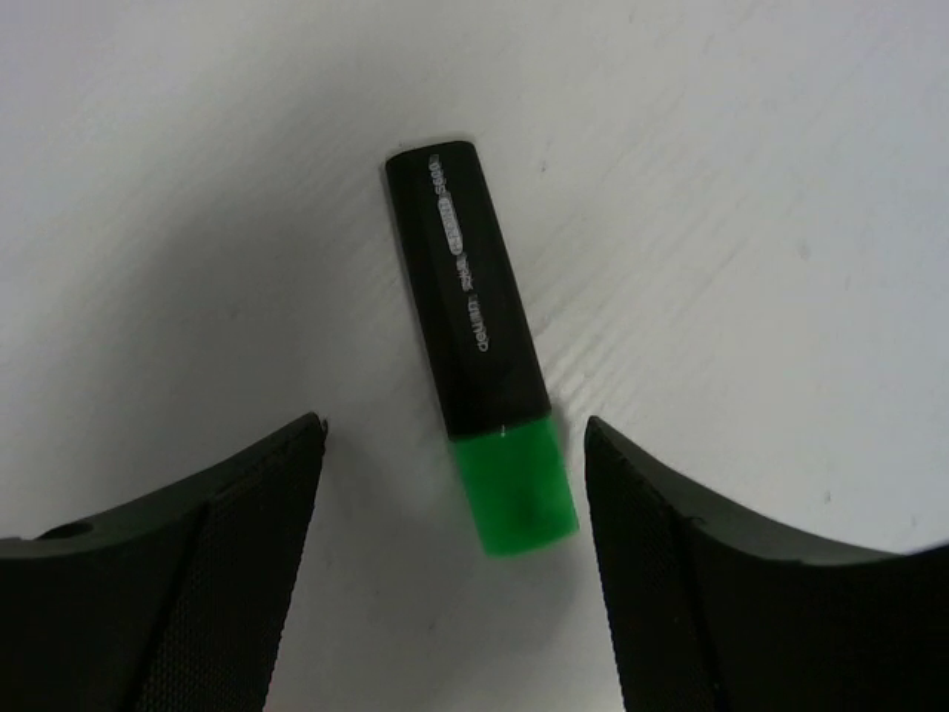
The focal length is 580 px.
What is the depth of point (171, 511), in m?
0.086
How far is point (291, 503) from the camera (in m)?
0.125
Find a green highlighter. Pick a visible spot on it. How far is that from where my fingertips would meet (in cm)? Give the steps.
Where the fingertips would meet: at (450, 429), depth ≈ 14.9 cm
Green highlighter: at (482, 356), depth ≈ 14.2 cm
Ahead = object depth − fingertip depth = 14.2 − 14.9 = -0.7 cm
Right of the fingertips ≈ 0.8 cm
Down from the fingertips ≈ -1.9 cm
Distance = √(ahead² + right² + down²) = √((-0.7)² + 0.8² + (-1.9)²) = 2.2 cm
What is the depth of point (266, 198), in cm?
14.8
